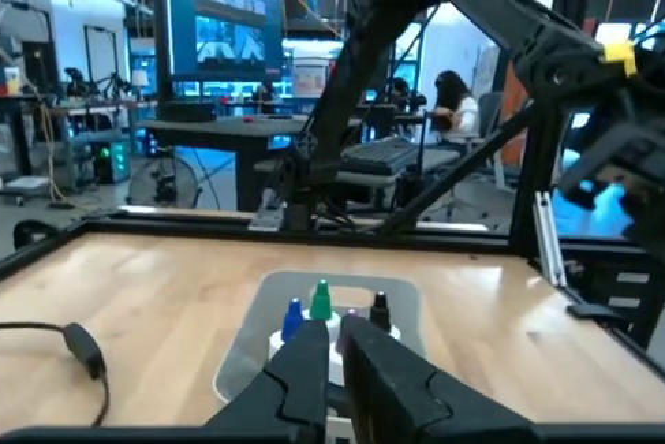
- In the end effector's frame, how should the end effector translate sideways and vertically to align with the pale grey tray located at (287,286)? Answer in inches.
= 0.5 left; 4.4 down
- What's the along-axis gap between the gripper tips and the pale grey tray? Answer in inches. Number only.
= 10.7
